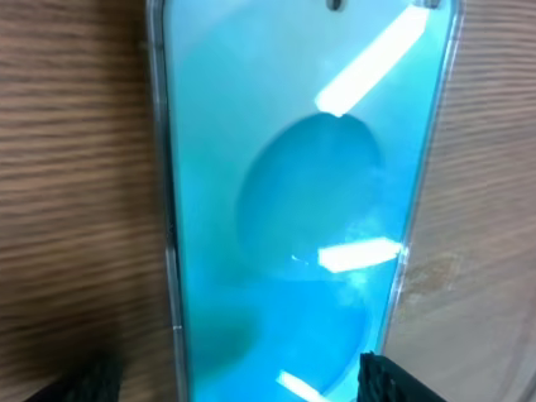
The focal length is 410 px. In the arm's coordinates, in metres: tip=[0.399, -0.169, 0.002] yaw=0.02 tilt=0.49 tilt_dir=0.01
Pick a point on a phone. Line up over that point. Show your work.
Phone: at (296, 81)
Spot straight below the gripper: (222, 346)
Gap right in the picture ~ 0.016 m
Gap up in the picture ~ 0.063 m
Picture right, in the arm's axes = (cos(yaw), sin(yaw)) = (cos(0.02), sin(0.02)) = (1.000, 0.020)
Picture up, in the arm's axes = (-sin(yaw), cos(yaw)) = (-0.020, 1.000)
Move = gap right * picture right + gap up * picture up = 0.016 * (1.000, 0.020) + 0.063 * (-0.020, 1.000) = (0.015, 0.063) m
New position = tip + move = (0.399, -0.169) + (0.015, 0.063) = (0.414, -0.106) m
Distance to move = sqrt(0.015**2 + 0.063**2) = 0.065 m
Lined up before moving (within 0.02 m)? 0.065 >= 0.02, so no
